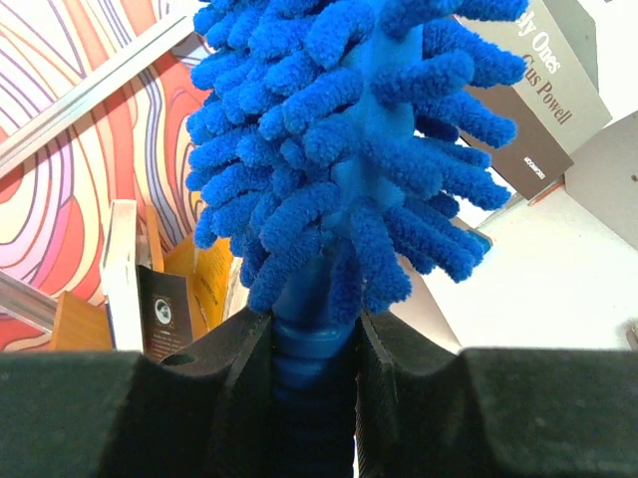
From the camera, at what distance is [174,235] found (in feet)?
2.249

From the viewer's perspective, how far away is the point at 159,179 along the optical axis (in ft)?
2.062

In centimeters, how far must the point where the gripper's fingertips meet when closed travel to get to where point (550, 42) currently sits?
22.9

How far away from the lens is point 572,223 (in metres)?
0.546

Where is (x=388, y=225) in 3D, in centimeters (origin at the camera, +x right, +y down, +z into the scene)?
(1.6, -0.3, 9.1)

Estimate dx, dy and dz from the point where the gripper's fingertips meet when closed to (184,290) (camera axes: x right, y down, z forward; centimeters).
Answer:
(-15.4, 4.2, 30.4)

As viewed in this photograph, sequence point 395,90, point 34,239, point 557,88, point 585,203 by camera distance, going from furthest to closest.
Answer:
point 34,239 > point 585,203 > point 557,88 > point 395,90

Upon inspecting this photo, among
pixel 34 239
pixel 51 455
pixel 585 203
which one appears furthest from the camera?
pixel 34 239

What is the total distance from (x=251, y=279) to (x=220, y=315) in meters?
0.427

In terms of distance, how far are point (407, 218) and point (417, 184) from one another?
14 millimetres

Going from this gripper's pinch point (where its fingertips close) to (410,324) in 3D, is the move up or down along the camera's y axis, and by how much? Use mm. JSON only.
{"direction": "down", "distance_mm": 107}

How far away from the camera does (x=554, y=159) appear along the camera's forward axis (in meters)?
0.294

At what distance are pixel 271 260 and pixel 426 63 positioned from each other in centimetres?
5.4

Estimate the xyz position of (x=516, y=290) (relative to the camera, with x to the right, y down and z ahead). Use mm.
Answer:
(267, 70, 526)

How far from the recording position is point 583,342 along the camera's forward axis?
449mm

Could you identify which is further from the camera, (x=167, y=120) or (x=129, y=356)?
(x=167, y=120)

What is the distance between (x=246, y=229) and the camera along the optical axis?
0.345 feet

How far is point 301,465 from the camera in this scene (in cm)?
10.5

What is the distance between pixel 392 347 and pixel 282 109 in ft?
0.181

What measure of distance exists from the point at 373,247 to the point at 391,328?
0.026 m

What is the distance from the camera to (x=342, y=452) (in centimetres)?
10.8

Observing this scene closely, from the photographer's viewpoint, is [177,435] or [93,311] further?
[93,311]

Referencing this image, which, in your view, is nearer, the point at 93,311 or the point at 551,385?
the point at 551,385

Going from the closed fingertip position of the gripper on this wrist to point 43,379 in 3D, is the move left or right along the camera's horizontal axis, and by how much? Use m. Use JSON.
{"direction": "left", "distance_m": 0.021}

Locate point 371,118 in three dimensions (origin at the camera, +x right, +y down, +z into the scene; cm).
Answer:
(1.1, -2.6, 8.3)

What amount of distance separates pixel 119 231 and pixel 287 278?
43.4cm

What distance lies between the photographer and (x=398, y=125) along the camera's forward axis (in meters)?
0.086
